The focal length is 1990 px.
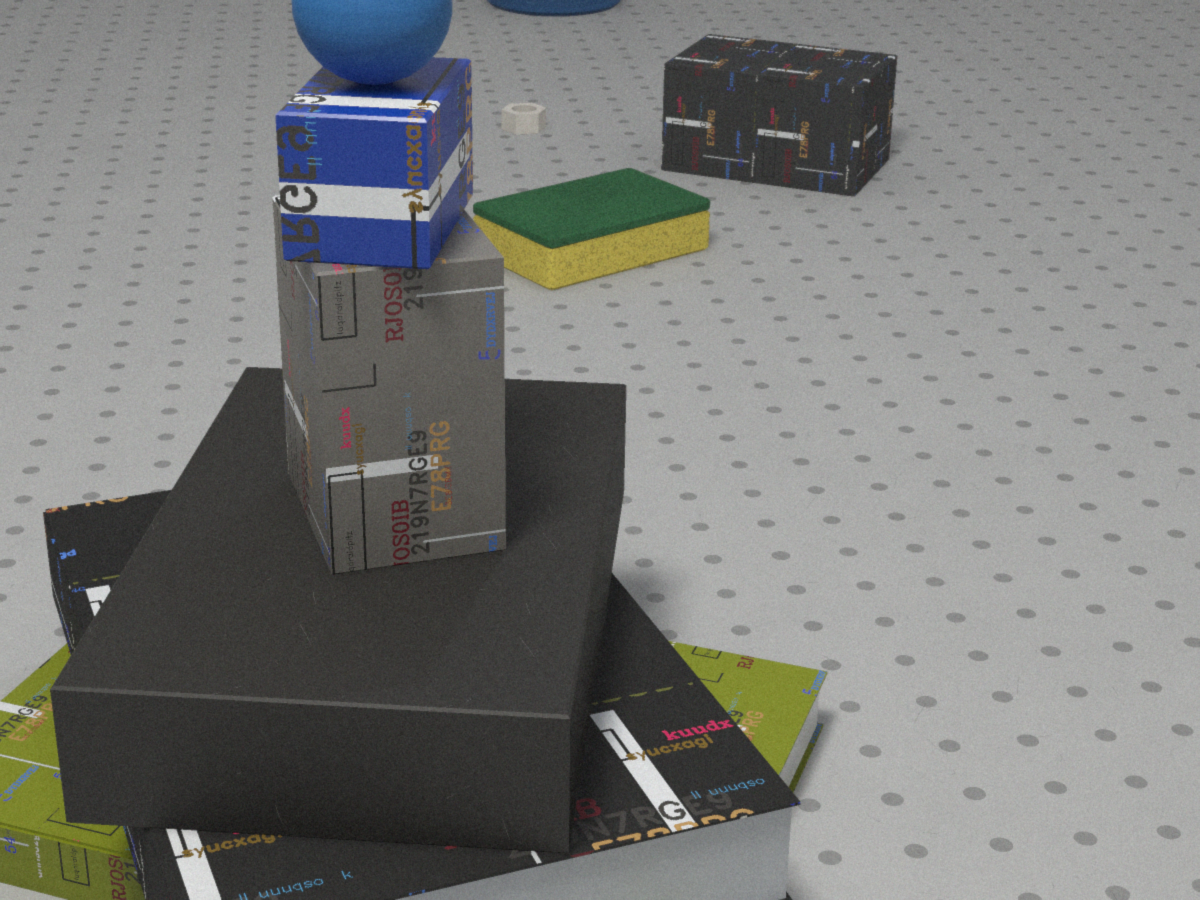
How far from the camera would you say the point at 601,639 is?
24.28 inches

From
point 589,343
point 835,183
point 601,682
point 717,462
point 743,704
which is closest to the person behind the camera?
point 601,682

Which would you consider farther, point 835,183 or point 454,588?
point 835,183

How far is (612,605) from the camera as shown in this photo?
63.8 centimetres

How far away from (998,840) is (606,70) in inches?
36.24

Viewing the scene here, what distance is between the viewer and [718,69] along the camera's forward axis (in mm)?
1192

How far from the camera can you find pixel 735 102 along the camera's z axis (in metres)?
1.196

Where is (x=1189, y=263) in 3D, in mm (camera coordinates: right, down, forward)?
(324, -103, 1096)

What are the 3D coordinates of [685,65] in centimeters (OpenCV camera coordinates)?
(5.1, -23.1, 119.9)

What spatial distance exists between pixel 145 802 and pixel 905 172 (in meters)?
0.820

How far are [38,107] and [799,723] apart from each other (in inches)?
34.79

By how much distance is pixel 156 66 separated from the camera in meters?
1.436

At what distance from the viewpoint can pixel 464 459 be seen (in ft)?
1.845

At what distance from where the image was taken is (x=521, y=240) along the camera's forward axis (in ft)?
3.447

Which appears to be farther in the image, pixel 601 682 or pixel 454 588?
pixel 601 682

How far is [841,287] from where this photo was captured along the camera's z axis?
105.5 centimetres

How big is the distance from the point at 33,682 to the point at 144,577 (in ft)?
0.383
